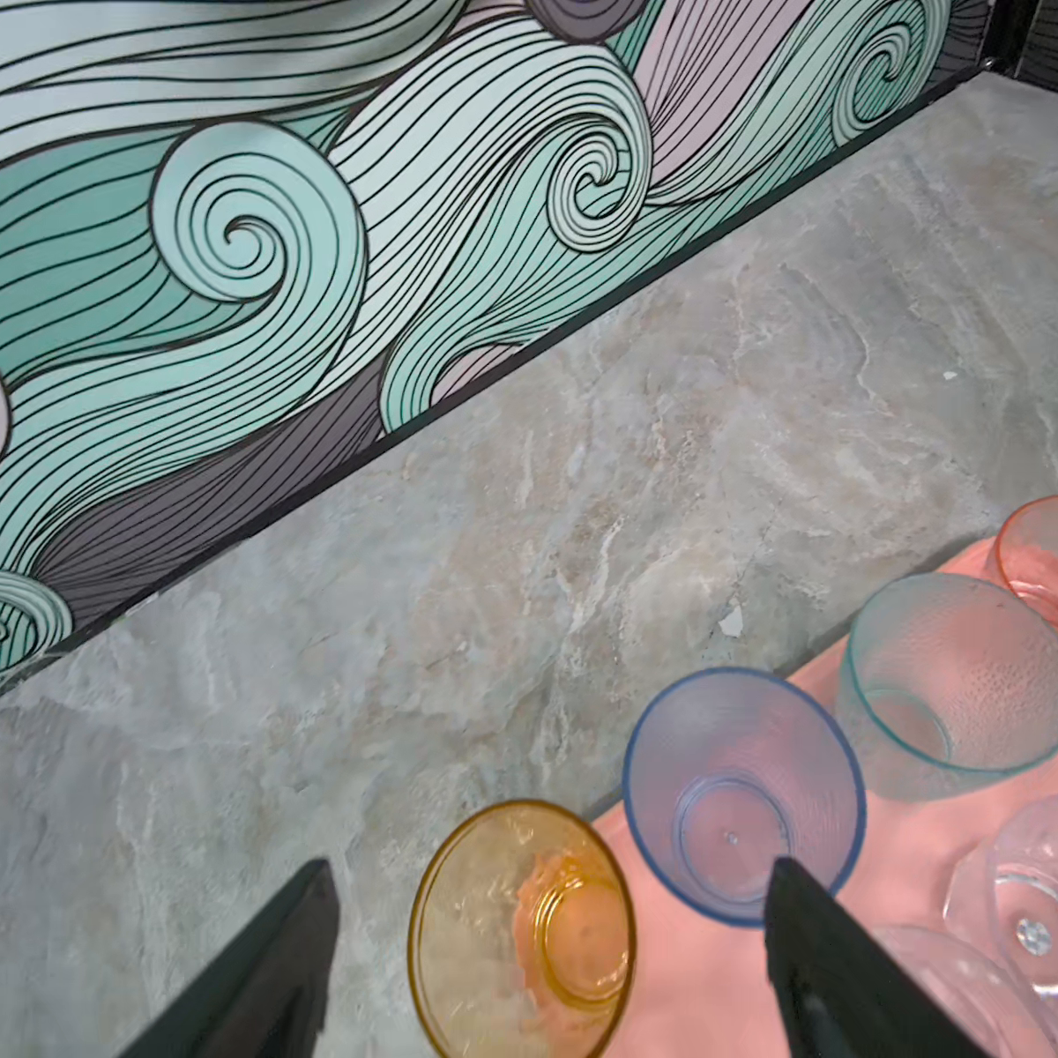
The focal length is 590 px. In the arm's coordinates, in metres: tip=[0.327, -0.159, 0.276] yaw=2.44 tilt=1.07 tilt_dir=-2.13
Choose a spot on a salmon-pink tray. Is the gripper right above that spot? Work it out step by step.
Salmon-pink tray: at (699, 1008)
Where the gripper would land: (681, 932)
Error right in the picture: about 0.005 m
Error up in the picture: about -0.031 m
Picture right, in the arm's axes = (cos(yaw), sin(yaw)) = (cos(2.44), sin(2.44)) = (-0.764, 0.645)
Picture up, in the arm's axes = (-sin(yaw), cos(yaw)) = (-0.645, -0.764)
Move = error right * picture right + error up * picture up = 0.005 * (-0.764, 0.645) + (-0.031) * (-0.645, -0.764) = (0.016, 0.027) m
Goal = tip + move = (0.327, -0.159) + (0.016, 0.027) = (0.343, -0.132) m
Distance to move = sqrt(0.016^2 + 0.027^2) = 0.031 m
Lined up (within 0.02 m)? 0.031 >= 0.02, so no
